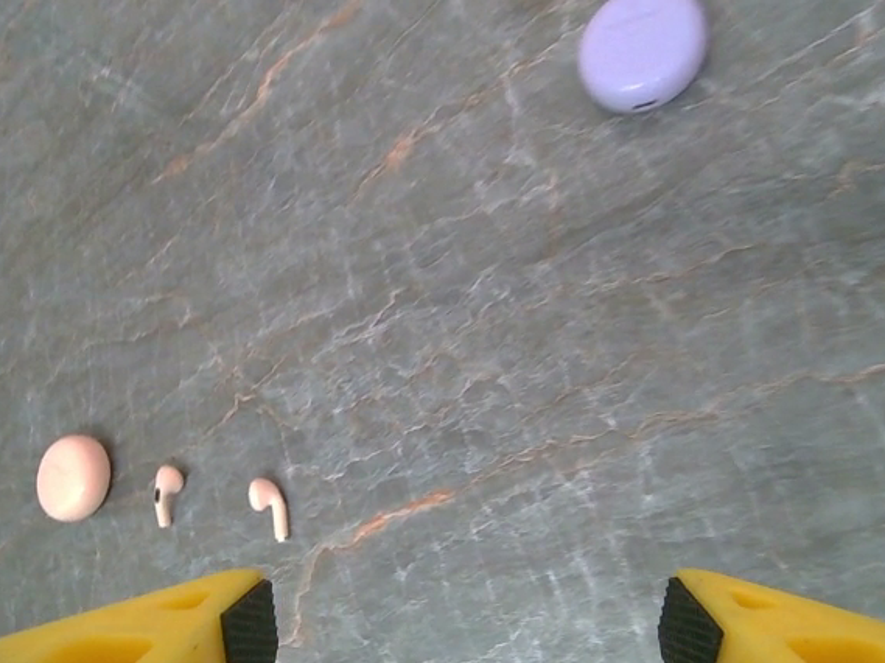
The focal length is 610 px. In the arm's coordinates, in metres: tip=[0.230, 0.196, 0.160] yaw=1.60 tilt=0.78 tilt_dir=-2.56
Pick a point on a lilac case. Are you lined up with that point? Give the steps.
Lilac case: at (644, 52)
Where the gripper would land if lowered straight down: (654, 531)
Offset right in the picture: about 0.012 m
Offset up in the picture: about 0.179 m
Picture right, in the arm's axes = (cos(yaw), sin(yaw)) = (cos(1.60), sin(1.60)) = (-0.029, 1.000)
Picture up, in the arm's axes = (-sin(yaw), cos(yaw)) = (-1.000, -0.029)
Move = offset right * picture right + offset up * picture up = 0.012 * (-0.029, 1.000) + 0.179 * (-1.000, -0.029) = (-0.179, 0.007) m
Goal = tip + move = (0.230, 0.196) + (-0.179, 0.007) = (0.051, 0.203) m
Distance to move = sqrt((-0.179)^2 + 0.007^2) = 0.179 m
Lined up (within 0.02 m)? 0.179 >= 0.02, so no
